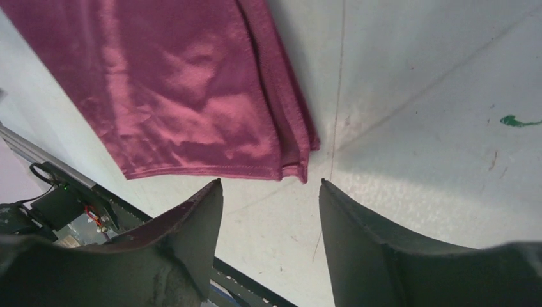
- end effector approach offset of the fabric at pixel (170, 68): 0.076 m
- the fabric at pixel (170, 68) horizontal offset from tool tip: 0.066 m to the left
